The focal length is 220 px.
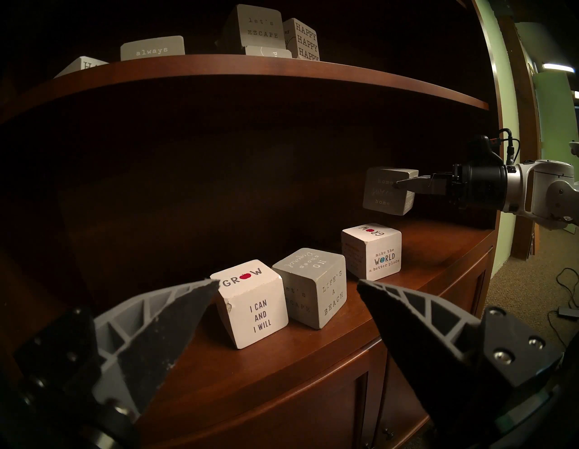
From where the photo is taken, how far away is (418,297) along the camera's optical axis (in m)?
0.077

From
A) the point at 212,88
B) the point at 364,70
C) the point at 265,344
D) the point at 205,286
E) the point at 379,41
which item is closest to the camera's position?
the point at 205,286

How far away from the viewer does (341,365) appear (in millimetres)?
259

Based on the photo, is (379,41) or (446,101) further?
(379,41)

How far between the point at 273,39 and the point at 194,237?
380mm

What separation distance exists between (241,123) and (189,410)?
40.0 cm

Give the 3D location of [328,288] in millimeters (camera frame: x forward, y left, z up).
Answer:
(276, -52, -82)

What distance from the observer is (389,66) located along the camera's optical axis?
1.899ft

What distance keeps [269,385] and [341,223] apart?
1.514ft

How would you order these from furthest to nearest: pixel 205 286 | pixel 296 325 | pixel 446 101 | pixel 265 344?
1. pixel 446 101
2. pixel 296 325
3. pixel 265 344
4. pixel 205 286

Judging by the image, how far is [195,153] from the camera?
40.9 cm

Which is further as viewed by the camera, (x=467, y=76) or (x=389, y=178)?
(x=467, y=76)

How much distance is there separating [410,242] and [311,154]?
0.307m

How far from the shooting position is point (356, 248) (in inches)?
14.29

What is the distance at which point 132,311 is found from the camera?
0.070 m

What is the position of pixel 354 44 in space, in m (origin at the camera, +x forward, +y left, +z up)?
(0.511, -0.174, 0.470)

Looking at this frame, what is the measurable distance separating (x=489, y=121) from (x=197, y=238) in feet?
2.293

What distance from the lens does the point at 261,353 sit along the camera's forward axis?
0.248 meters

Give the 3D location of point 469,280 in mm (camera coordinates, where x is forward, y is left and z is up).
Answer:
(414, -385, -121)

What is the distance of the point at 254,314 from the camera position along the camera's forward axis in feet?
0.853

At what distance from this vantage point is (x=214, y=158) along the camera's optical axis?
1.401ft

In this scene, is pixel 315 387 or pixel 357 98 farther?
pixel 357 98

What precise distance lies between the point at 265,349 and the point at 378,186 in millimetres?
316
